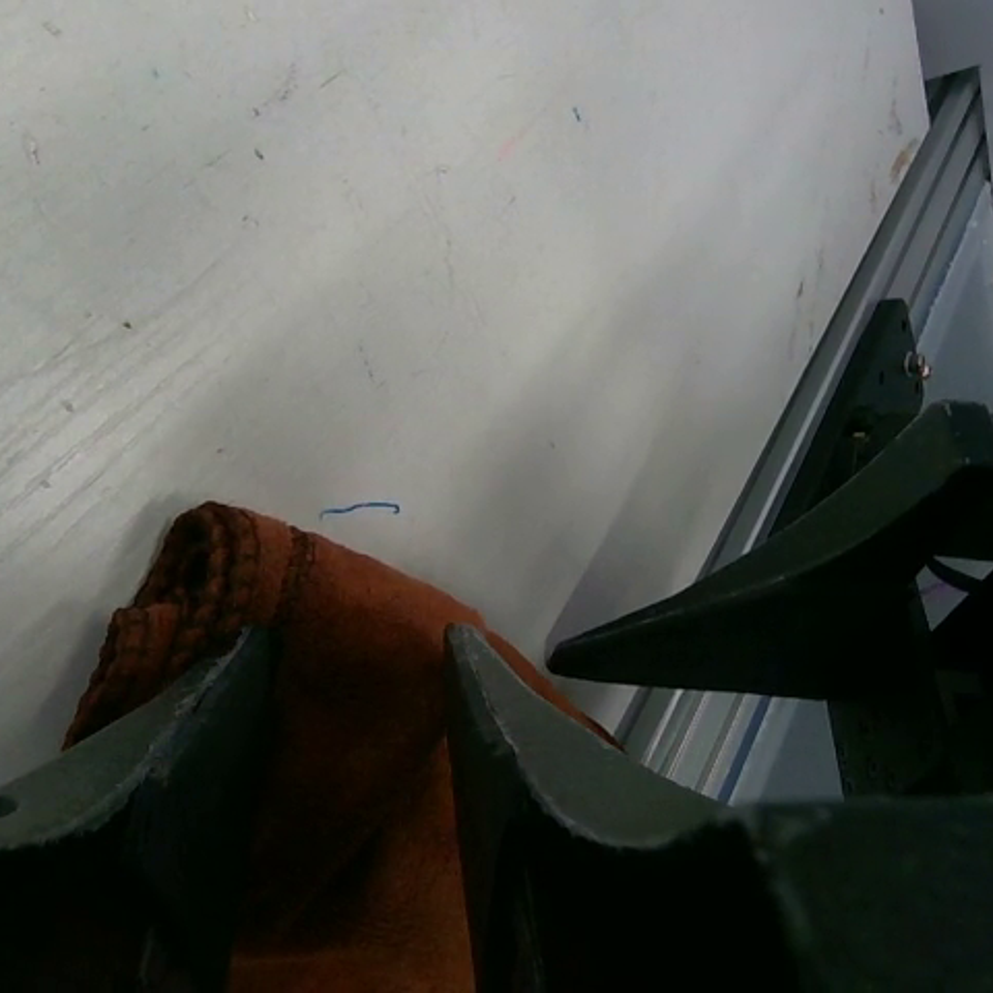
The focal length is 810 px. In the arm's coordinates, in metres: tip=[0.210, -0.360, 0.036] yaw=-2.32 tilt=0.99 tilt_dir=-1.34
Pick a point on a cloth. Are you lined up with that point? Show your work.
Cloth: at (352, 909)
Going straight down, the gripper lands at: (352, 635)
Offset right in the image: about 0.000 m
Offset up in the image: about -0.052 m
Image right, in the arm's axes = (cos(yaw), sin(yaw)) = (cos(-2.32), sin(-2.32)) = (-0.681, -0.732)
Image up, in the arm's axes = (-sin(yaw), cos(yaw)) = (0.732, -0.681)
Move = offset right * image right + offset up * image up = 0.000 * (-0.681, -0.732) + (-0.052) * (0.732, -0.681) = (-0.038, 0.035) m
Target = tip + move = (0.210, -0.360) + (-0.038, 0.035) = (0.172, -0.325) m
Length of the move = sqrt((-0.038)^2 + 0.035^2) = 0.052 m
Lined up (within 0.02 m)? 0.052 >= 0.02, so no
